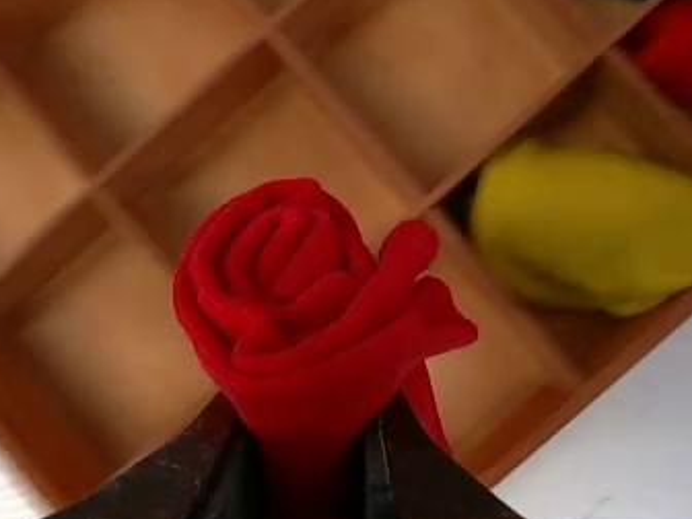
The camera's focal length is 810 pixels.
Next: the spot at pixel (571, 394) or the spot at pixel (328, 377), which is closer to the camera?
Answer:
The spot at pixel (328, 377).
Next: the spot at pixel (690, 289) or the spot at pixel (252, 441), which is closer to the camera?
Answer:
The spot at pixel (252, 441).
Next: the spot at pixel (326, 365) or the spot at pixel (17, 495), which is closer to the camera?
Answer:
The spot at pixel (326, 365).
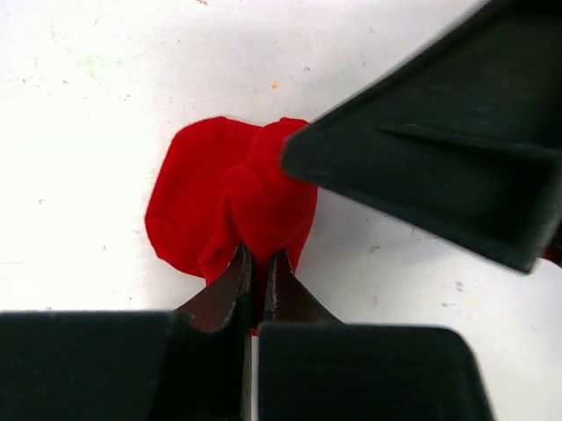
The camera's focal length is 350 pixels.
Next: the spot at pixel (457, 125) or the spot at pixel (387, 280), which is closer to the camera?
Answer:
The spot at pixel (457, 125).
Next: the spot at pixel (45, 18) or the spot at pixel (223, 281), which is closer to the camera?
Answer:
The spot at pixel (223, 281).
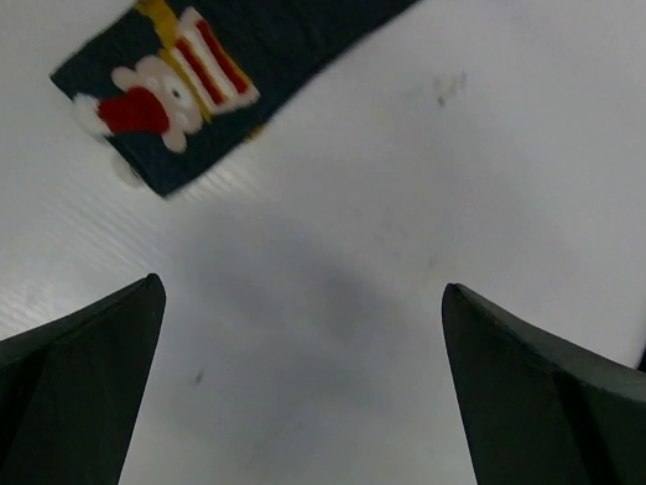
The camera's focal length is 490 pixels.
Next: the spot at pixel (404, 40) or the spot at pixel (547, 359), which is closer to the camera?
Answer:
The spot at pixel (547, 359).
